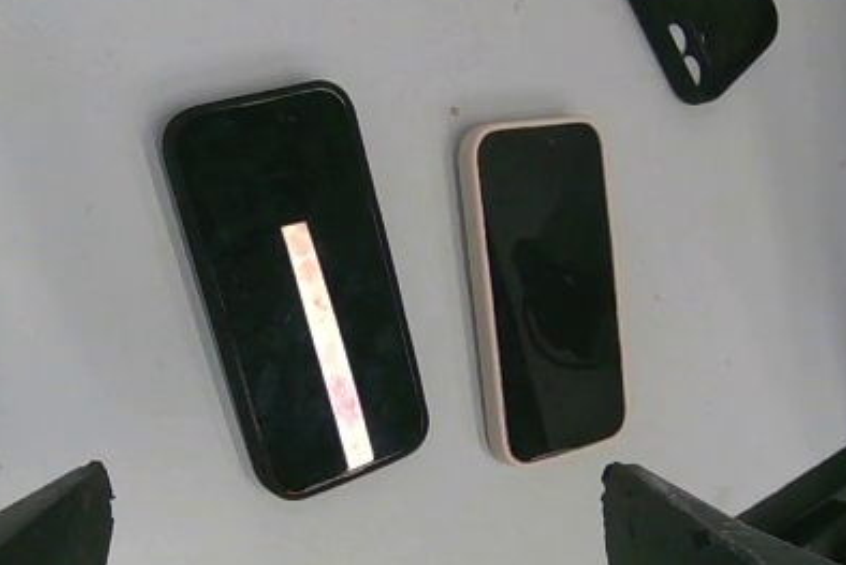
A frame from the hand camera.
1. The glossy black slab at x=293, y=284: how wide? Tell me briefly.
The glossy black slab at x=293, y=284 is approximately 7.7 cm in width.
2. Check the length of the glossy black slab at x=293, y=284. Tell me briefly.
The object referred to as the glossy black slab at x=293, y=284 is roughly 15.0 cm long.
